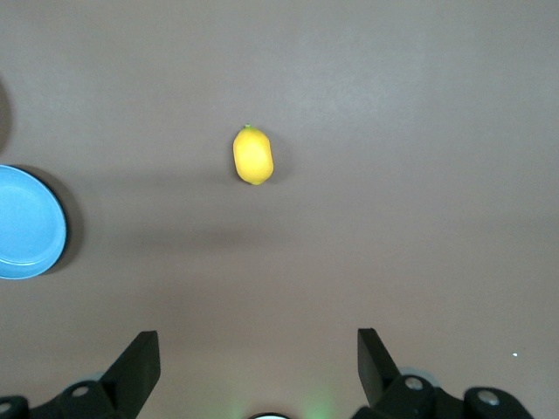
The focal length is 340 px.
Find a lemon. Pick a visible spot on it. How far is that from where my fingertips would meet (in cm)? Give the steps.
Where the fingertips would meet: pixel (259, 333), depth ≈ 16.4 cm
Lemon: pixel (254, 156), depth ≈ 49.8 cm
Ahead = object depth - fingertip depth = 49.8 - 16.4 = 33.4 cm
Right of the fingertips ≈ -2.9 cm
Down from the fingertips ≈ -14.0 cm
Distance = √(ahead² + right² + down²) = √(33.4² + (-2.9)² + (-14.0)²) = 36.3 cm
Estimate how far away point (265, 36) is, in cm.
51.3
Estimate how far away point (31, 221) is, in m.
0.564
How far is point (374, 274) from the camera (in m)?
0.606
